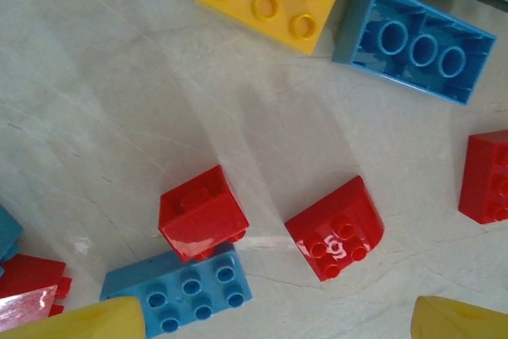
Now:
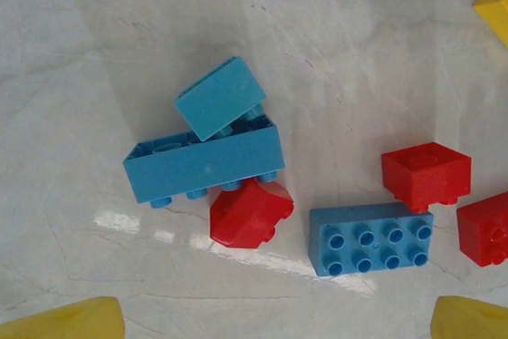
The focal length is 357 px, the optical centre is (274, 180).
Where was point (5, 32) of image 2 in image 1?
out of view
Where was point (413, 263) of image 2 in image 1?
[228, 305]
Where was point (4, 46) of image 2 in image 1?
out of view
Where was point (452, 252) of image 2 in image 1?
[300, 265]
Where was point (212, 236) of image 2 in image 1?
out of view
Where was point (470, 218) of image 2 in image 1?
[292, 235]
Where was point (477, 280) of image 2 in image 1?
[344, 283]
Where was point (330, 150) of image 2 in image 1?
[95, 208]
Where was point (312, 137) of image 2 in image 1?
[65, 202]
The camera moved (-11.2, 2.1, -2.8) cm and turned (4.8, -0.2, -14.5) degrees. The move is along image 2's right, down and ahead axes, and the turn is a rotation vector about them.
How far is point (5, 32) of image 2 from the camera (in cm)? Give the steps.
Match in image 1: out of view, so can't triangulate
Depth: about 14.6 cm
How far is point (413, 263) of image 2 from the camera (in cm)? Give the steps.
Match in image 1: (228, 305)
Lens distortion: small
Corrected for the turn = (228, 305) rotated by (-4.8, 0.2, 14.5) degrees = (193, 323)
Disparity in x = 193 - 413 = -220 px
Pixels from centre = 193 - 274 = -81 px
Depth = (focal length * move right - pixels from centre * move ahead) / disparity = (357 * (-11.2) - (-81) * (-2.8)) / (-220) = (-3998.4 - 226.8) / (-220) = -4225.2 / (-220) = 19.2 cm
